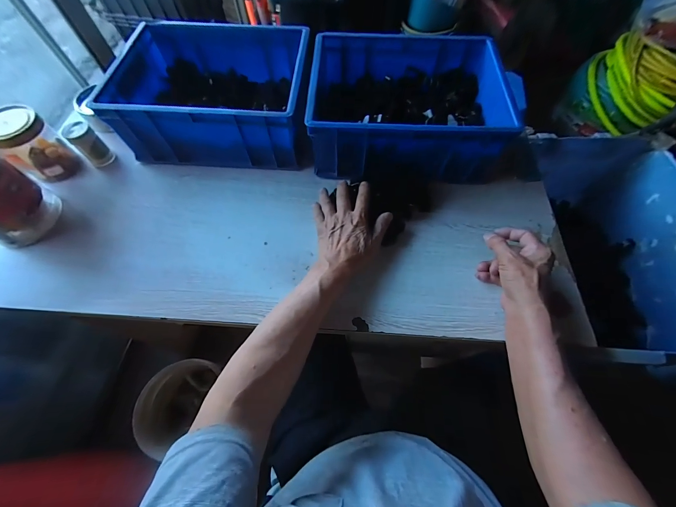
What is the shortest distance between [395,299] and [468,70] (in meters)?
0.486

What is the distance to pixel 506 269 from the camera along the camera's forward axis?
1.294ft

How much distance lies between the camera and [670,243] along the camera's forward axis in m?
0.627

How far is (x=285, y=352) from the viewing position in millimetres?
342

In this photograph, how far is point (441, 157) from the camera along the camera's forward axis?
473 mm

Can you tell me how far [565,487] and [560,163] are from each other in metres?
0.753

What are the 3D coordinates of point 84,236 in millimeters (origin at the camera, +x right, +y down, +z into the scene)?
(-463, -31, 523)

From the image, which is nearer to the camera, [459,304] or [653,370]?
[459,304]

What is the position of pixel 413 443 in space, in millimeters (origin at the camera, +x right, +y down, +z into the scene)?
(103, 258, 389)

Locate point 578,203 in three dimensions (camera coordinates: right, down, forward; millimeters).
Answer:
(687, -143, 817)

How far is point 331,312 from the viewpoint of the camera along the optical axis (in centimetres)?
41.4

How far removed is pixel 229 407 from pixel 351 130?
15.96 inches

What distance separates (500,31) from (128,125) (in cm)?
145.2

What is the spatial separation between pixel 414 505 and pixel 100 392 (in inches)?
46.81

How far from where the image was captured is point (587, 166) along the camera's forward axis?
0.755 m

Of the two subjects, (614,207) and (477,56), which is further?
(614,207)

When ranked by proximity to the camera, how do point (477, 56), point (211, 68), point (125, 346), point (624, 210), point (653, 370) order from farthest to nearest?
point (653, 370)
point (125, 346)
point (624, 210)
point (211, 68)
point (477, 56)

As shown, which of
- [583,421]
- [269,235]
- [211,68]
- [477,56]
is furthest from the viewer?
[211,68]

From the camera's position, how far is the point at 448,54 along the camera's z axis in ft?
1.842

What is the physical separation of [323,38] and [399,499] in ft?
2.366

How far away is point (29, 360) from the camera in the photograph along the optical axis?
0.883m

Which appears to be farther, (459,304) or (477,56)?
(477,56)

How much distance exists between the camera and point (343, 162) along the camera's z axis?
1.703 feet
